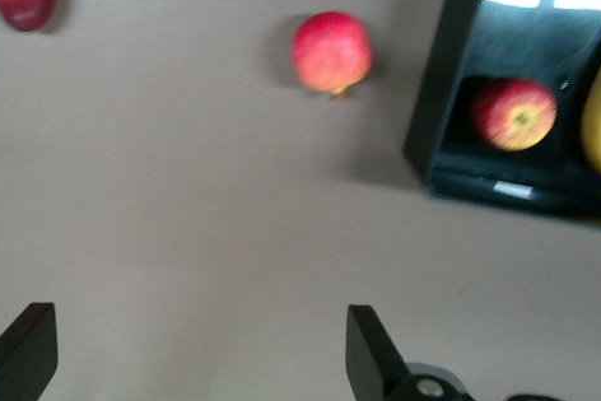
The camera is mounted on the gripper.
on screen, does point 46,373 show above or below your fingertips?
Point 46,373 appears below the fingertips in the picture.
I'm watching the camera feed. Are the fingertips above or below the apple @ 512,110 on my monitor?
In the picture, the fingertips are below the apple @ 512,110.
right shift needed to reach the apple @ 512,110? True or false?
True.
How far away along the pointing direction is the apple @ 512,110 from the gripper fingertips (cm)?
Still 31.4 cm.
